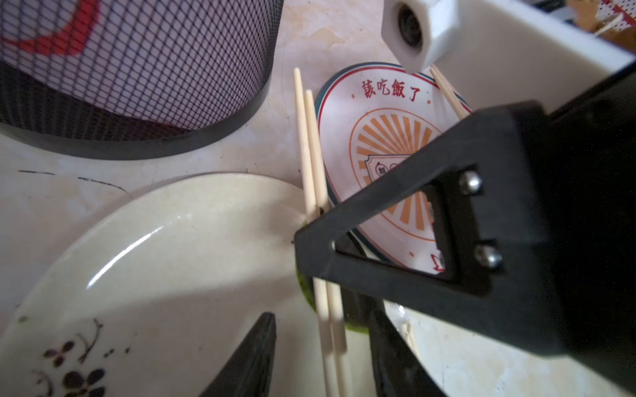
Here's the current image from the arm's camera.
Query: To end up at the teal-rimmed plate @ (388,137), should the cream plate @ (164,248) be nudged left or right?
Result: right
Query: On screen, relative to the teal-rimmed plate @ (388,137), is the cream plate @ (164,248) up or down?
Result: down
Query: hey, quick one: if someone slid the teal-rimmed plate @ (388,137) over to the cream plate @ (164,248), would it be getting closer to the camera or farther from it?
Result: closer
